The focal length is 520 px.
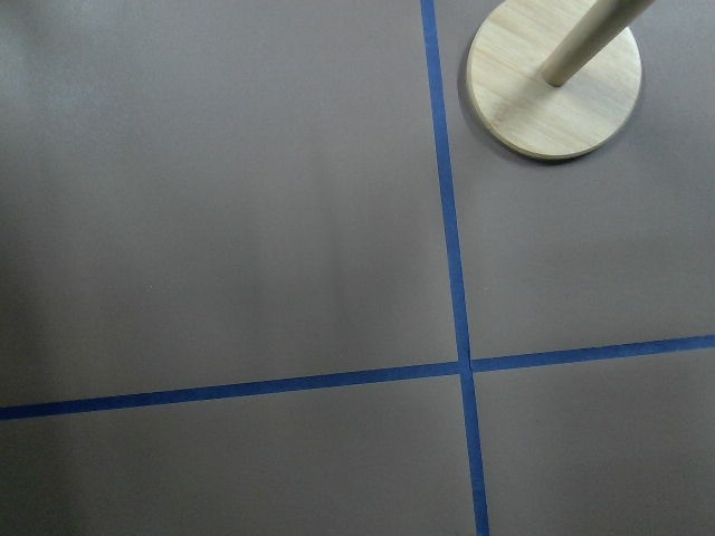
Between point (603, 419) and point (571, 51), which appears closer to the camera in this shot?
point (571, 51)

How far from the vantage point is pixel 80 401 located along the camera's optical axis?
400 mm

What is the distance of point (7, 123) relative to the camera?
39.8 cm

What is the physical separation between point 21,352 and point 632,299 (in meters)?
0.468

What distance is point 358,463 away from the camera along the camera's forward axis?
0.396m

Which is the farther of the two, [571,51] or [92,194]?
[92,194]

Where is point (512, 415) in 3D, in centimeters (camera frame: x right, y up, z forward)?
(11.7, -11.0, 39.2)

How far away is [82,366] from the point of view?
1.313 feet

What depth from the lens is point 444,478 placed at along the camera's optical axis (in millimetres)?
394

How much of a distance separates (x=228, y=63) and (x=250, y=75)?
1.9 cm

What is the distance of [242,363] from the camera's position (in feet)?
1.302

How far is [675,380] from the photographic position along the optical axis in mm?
387

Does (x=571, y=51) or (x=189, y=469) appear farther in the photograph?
(x=189, y=469)

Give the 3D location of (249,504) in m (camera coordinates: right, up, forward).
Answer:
(-0.083, -0.180, 0.399)

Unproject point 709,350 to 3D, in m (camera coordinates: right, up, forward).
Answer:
(0.263, -0.060, 0.386)

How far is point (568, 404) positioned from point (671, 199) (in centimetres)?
17.2

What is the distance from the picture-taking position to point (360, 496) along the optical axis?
15.60 inches

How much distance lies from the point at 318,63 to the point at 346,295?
17.6 centimetres

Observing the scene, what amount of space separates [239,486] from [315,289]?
0.533 feet

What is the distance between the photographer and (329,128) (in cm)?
39.1

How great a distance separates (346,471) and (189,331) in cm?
16.2
